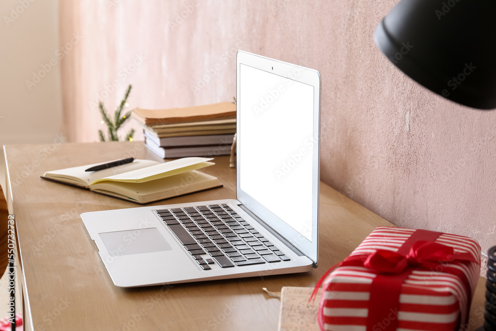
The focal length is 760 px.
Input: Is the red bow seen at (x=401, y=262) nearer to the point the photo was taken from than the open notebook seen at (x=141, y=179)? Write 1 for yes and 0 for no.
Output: 1
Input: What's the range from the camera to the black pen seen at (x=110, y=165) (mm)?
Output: approximately 1154 mm
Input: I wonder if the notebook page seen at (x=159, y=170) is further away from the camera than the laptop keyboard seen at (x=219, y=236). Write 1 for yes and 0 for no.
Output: 1
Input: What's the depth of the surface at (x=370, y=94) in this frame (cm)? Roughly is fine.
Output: approximately 100 cm
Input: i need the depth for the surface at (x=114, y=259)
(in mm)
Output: approximately 826 mm
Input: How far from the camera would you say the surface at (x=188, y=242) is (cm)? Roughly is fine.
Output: approximately 87 cm
